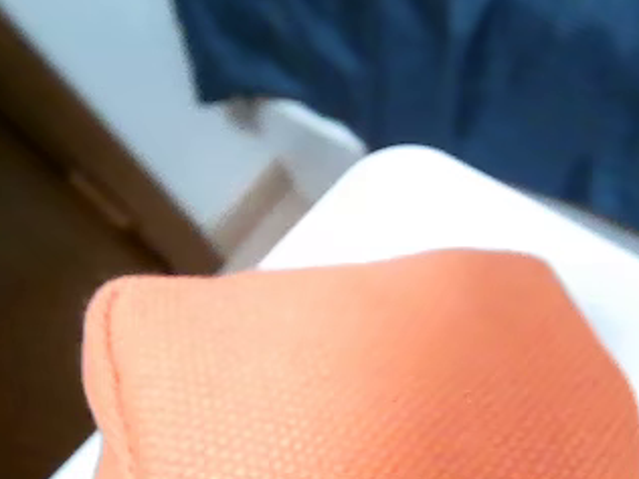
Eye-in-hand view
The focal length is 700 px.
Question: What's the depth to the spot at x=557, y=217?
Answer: 279 mm.

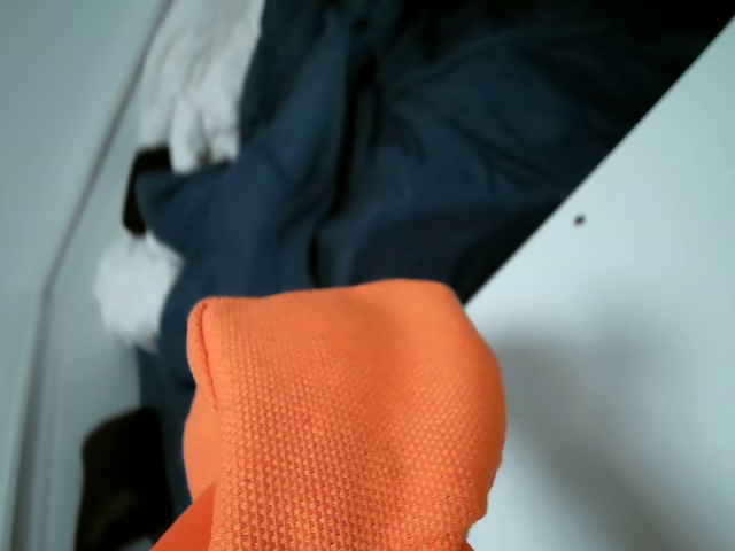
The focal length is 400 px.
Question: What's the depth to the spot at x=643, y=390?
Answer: 241 mm.

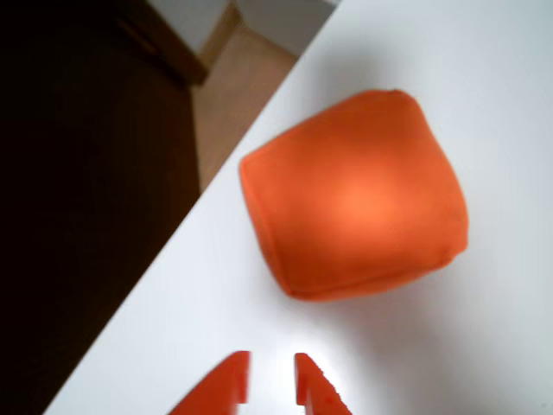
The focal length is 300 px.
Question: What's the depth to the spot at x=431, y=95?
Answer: 153 mm.

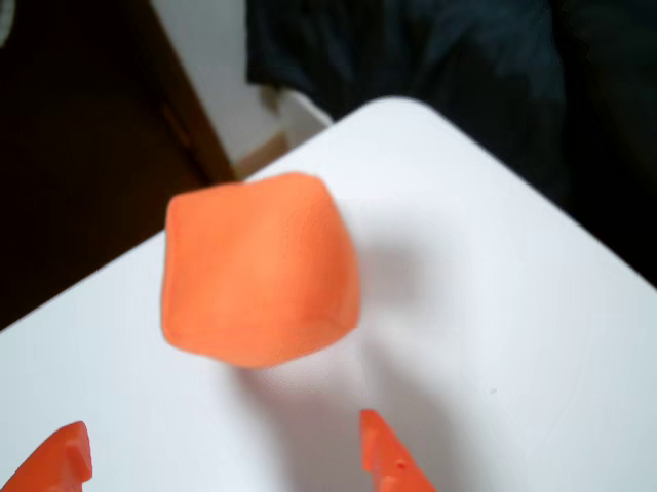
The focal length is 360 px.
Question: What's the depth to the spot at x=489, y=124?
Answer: 359 mm.

